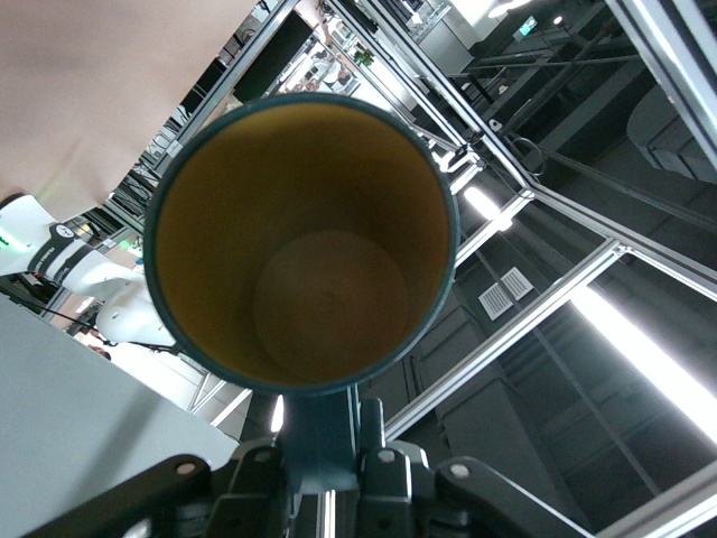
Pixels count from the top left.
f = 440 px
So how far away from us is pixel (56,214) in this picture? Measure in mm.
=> 1265mm.
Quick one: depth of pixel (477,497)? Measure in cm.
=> The camera is 9.9cm from pixel (477,497).
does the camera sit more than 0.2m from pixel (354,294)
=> no
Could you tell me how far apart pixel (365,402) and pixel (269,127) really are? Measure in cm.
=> Estimated: 9.8cm.
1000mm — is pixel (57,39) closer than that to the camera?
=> yes
